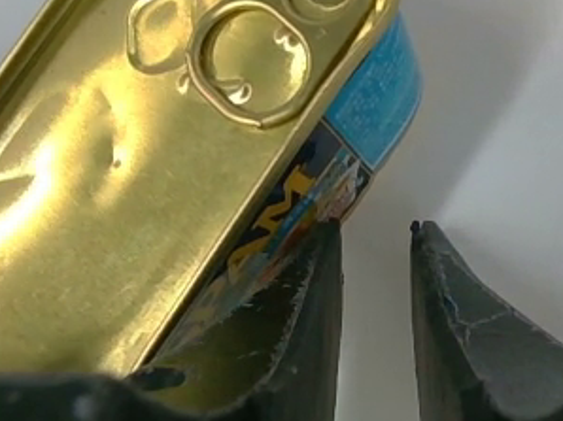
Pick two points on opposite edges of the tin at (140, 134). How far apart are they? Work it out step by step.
True span ≈ 5.7 cm
Opposite edges: (19, 43), (290, 248)
Apparent span = √((290 - 19)² + (248 - 43)²) = 340 px
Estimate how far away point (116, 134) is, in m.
0.12
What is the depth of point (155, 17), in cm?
11.9
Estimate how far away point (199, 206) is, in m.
0.11
